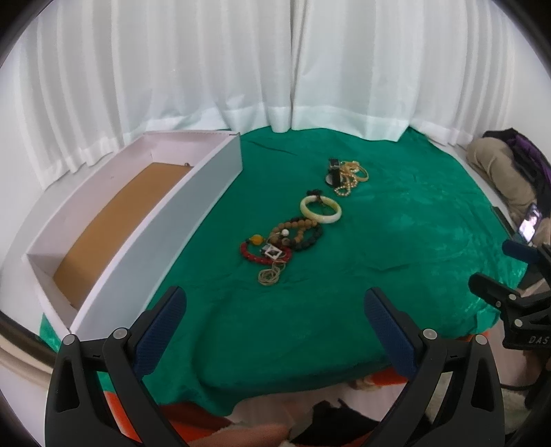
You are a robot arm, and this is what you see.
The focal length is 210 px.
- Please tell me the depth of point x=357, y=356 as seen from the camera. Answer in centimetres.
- around 21.7 cm
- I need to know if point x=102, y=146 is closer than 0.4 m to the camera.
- no
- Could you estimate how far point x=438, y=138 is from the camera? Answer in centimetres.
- around 71.8 cm
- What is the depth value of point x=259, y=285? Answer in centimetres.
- around 29.1 cm
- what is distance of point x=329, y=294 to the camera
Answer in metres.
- around 0.276 m
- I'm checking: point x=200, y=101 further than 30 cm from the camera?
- yes
